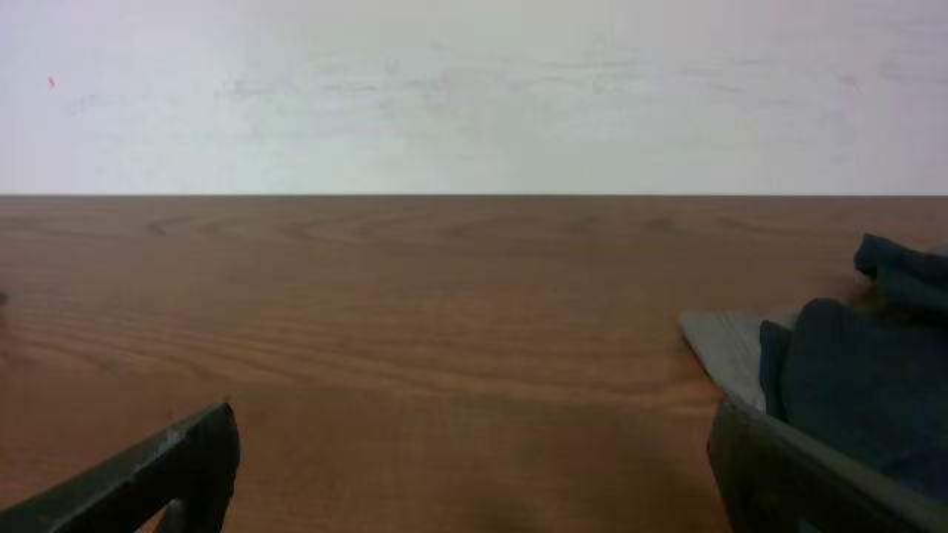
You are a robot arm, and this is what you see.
<question>fingertips—the navy fabric near (853, 369) distance (inches)?</question>
<answer>around 12.8 inches</answer>
